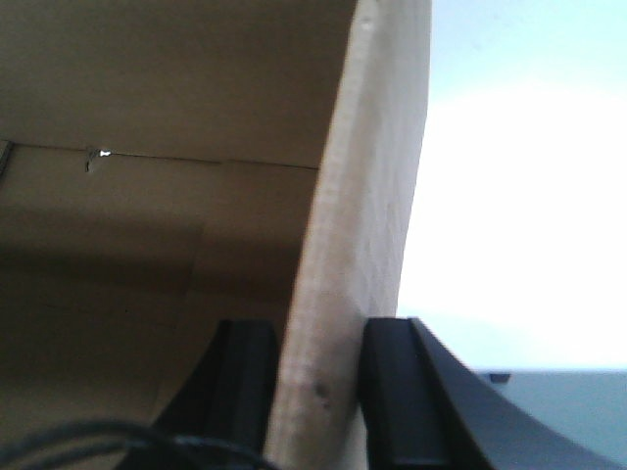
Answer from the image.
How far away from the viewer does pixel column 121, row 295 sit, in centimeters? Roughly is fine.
The depth is 36 cm.
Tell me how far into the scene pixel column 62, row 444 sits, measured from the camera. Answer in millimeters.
315 mm, roughly.
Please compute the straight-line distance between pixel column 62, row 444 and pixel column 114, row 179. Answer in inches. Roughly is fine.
Approximately 8 in.
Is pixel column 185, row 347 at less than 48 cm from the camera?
Yes.
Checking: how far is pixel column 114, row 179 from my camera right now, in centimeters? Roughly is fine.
Close to 39 cm.
